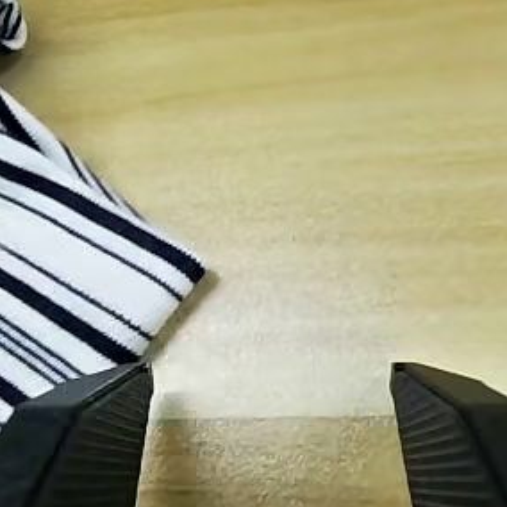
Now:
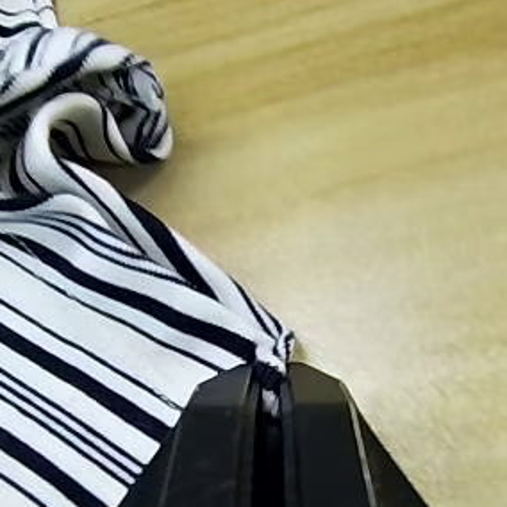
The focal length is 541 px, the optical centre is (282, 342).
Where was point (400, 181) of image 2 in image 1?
[221, 100]
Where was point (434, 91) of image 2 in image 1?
[263, 29]
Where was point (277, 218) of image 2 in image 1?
[113, 118]
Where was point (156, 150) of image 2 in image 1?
[11, 42]
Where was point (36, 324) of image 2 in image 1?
out of view
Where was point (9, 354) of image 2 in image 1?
out of view
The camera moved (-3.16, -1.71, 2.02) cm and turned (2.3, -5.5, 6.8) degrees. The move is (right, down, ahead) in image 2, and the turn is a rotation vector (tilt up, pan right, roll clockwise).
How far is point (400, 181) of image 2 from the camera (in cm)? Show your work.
Match in image 1: (221, 100)
Lens distortion: small
Without the rotation = (221, 100) rotated by (-2.3, 5.5, -6.8) degrees = (247, 133)
Parallax in x = 247 - 400 = -153 px
Pixels from centre = 247 - 282 = -35 px
Depth = (focal length · move right - pixels from centre · move ahead) / parallax = (541 · (-3.16) - (-35) · 2.02) / (-153) = (-1709.56 - (-70.7)) / (-153) = -1638.86 / (-153) = 10.7 cm
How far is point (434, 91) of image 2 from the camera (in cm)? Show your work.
Match in image 1: (263, 29)
Lens distortion: small
Without the rotation = (263, 29) rotated by (-2.3, 5.5, -6.8) degrees = (280, 59)
Parallax in x = 280 - 434 = -154 px
Pixels from centre = 280 - 282 = -2 px
Depth = (focal length · move right - pixels from centre · move ahead) / parallax = (541 · (-3.16) - (-2) · 2.02) / (-154) = (-1709.56 - (-4.04)) / (-154) = -1705.52 / (-154) = 11.1 cm
